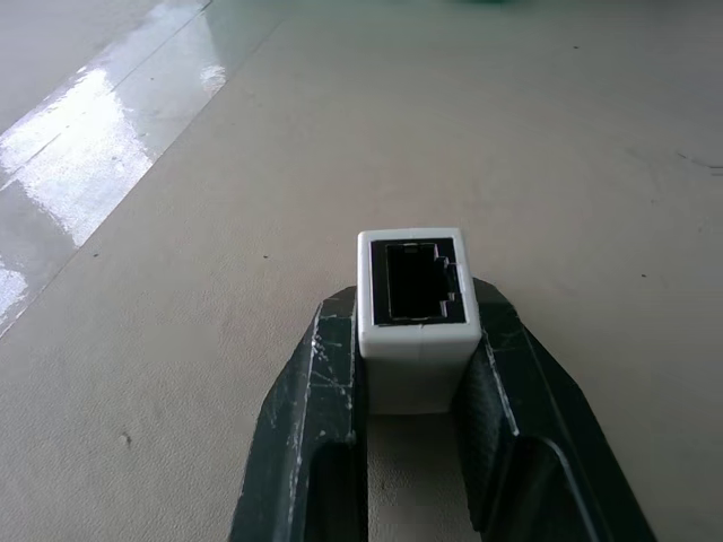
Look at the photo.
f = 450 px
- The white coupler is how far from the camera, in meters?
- 0.070 meters
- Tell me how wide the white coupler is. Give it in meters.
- 0.019 meters
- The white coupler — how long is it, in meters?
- 0.034 meters
